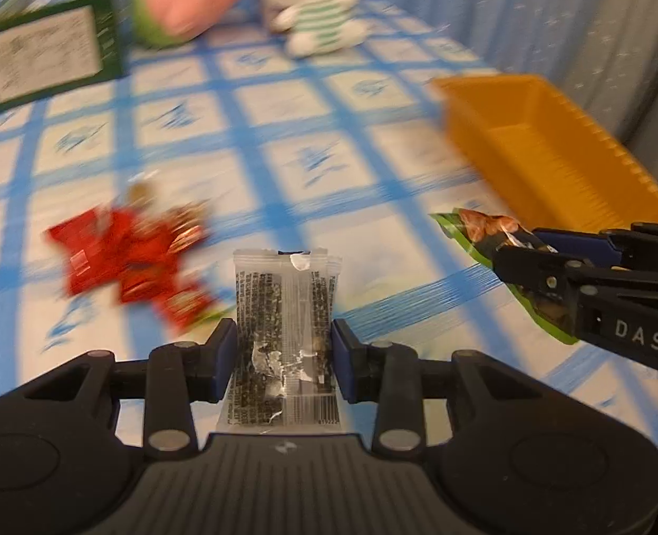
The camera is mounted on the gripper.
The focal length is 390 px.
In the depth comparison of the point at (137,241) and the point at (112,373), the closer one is the point at (112,373).
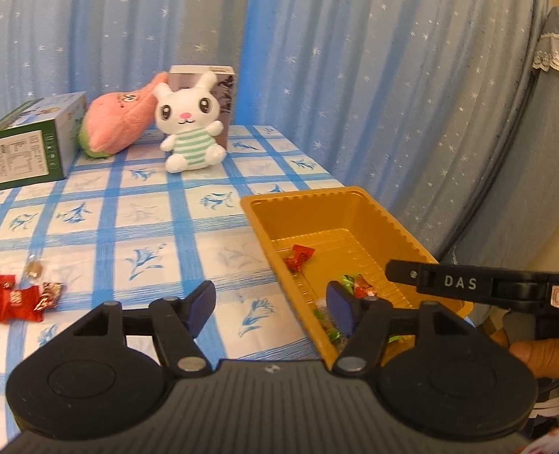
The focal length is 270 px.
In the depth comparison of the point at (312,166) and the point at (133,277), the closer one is the point at (133,277).
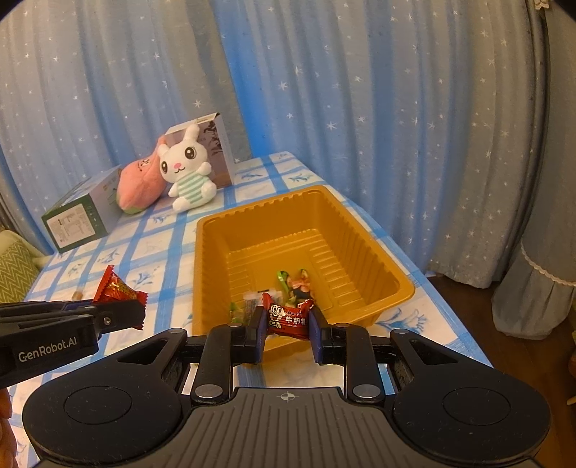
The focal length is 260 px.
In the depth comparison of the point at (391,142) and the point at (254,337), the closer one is the point at (254,337).
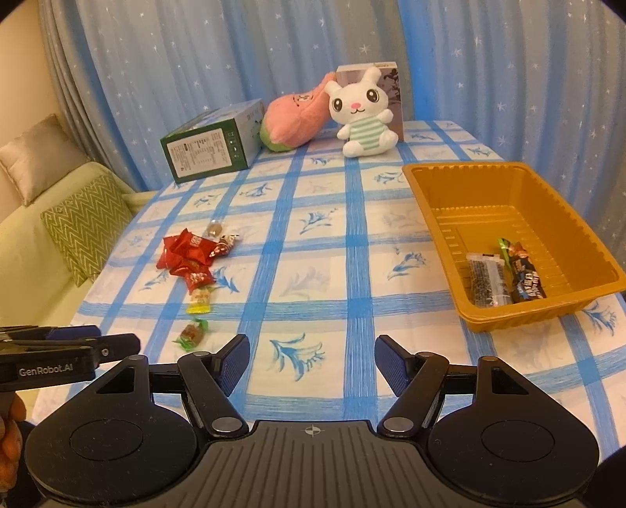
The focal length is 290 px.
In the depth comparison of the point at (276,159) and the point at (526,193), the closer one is the point at (526,193).
